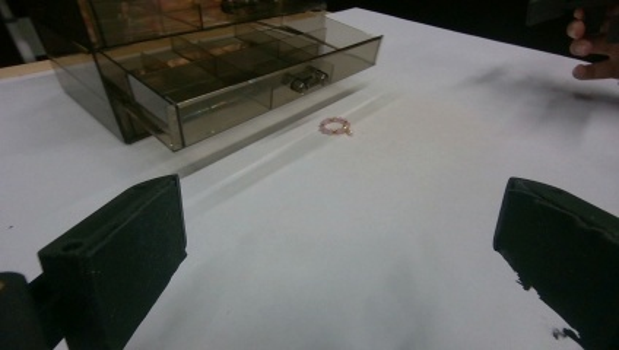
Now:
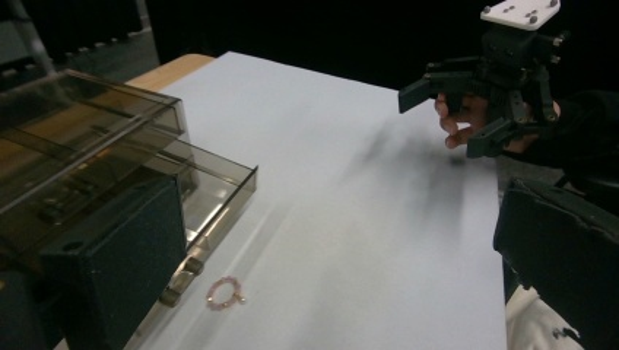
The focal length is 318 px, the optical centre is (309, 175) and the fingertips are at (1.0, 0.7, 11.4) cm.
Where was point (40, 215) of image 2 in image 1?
[221, 6]
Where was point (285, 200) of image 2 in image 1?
[397, 90]
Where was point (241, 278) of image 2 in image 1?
[351, 122]
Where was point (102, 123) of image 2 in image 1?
out of view
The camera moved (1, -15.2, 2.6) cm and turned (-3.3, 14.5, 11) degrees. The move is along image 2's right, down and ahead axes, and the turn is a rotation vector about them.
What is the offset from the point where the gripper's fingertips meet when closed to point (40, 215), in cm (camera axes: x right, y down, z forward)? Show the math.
Match in image 1: (221, 6)
Lens distortion: small
Corrected for the turn = (221, 6) rotated by (3.3, -14.5, -11) degrees = (81, -10)
Disparity in y = -10 - 215 = -225 px
Pixels from centre = -10 - 175 = -185 px
Depth = (focal length * move down - pixels from centre * move ahead) / disparity = (318 * (-15.2) - (-185) * 2.6) / (-225) = (-4833.6 - (-481)) / (-225) = -4352.6 / (-225) = 19.3 cm
Right of the camera: about -16.5 cm
Down from the camera: about 2.4 cm
Offset = (right, down, depth) - fingertips = (-16.5, 2.4, 19.3) - (1.0, 0.7, 11.4) = (-17.5, 1.7, 7.9) cm
If I closed now, would that point be between the fingertips? no
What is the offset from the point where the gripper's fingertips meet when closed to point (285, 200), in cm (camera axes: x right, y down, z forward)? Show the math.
Match in image 1: (397, 90)
Lens distortion: small
Corrected for the turn = (397, 90) rotated by (3.3, -14.5, -11) degrees = (297, 65)
Disparity in y = 65 - 200 = -135 px
Pixels from centre = 65 - 175 = -110 px
Depth = (focal length * move down - pixels from centre * move ahead) / disparity = (318 * (-15.2) - (-110) * 2.6) / (-135) = (-4833.6 - (-286)) / (-135) = -4547.6 / (-135) = 33.7 cm
Right of the camera = (x - centre x) * depth / focal length = (285 - 309) * 33.7 / 318 = -2.5 cm
Down from the camera = (y - centre y) * depth / focal length = (200 - 175) * 33.7 / 318 = 2.6 cm
Offset = (right, down, depth) - fingertips = (-2.5, 2.6, 33.7) - (1.0, 0.7, 11.4) = (-3.5, 1.9, 22.3) cm
If I closed now, would that point be between the fingertips? no
